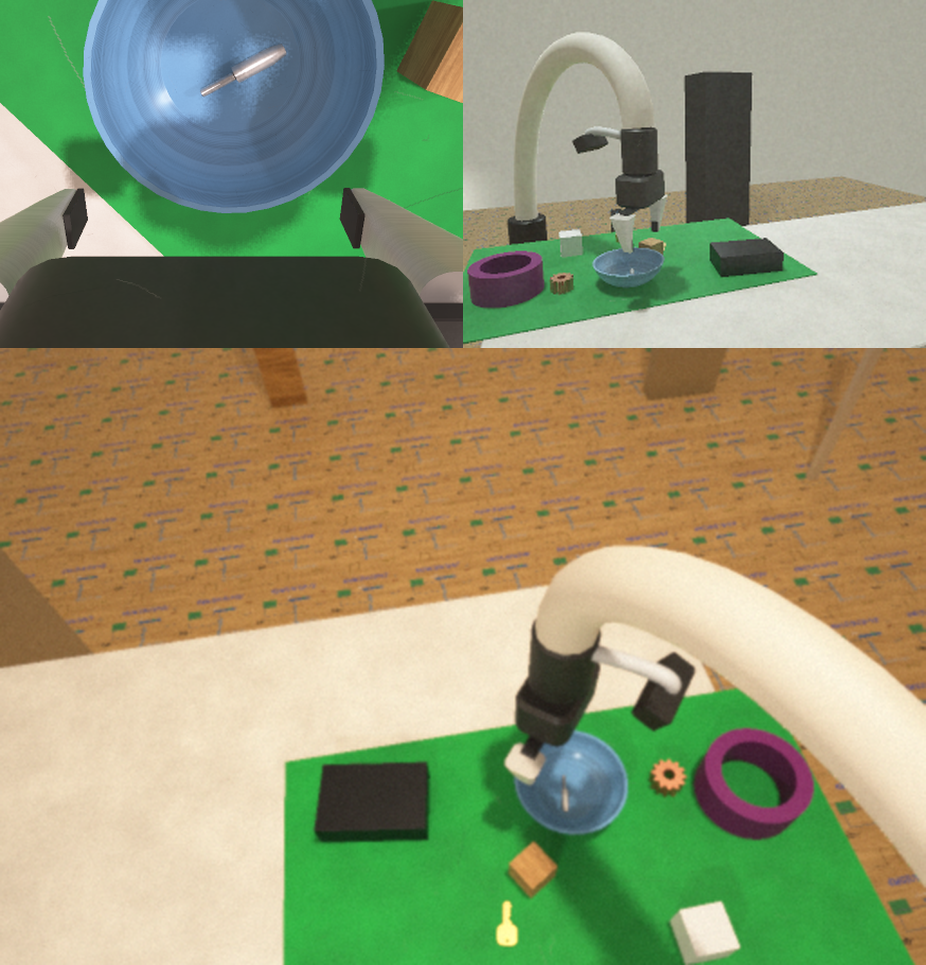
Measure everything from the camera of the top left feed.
Where along the depth axis is the bowl at pixel (249, 119), counting from the camera (inches)? Round it.
9
Estimate how far from the lens the spot at (261, 50) is. Use inches. Round it.
9
Is the distance from the camera to the spot at (205, 241) smaller than the distance from the camera to the spot at (273, 4)?
no
The bowl at pixel (249, 119) to the plug at pixel (248, 68), how far (inches)? Round it.
1
